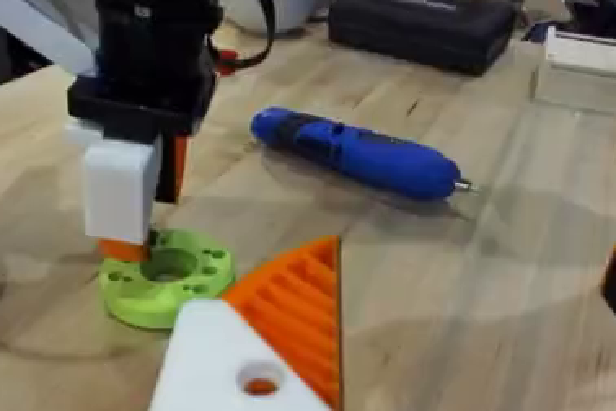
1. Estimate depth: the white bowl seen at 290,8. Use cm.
Looks like 81.7cm.
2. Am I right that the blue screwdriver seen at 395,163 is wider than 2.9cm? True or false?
True.
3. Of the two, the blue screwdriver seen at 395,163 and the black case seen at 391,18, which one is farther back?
The black case is further.
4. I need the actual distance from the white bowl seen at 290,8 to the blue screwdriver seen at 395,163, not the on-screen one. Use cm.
approx 41.3cm
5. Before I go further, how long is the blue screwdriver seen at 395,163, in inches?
Maybe 8.6in.
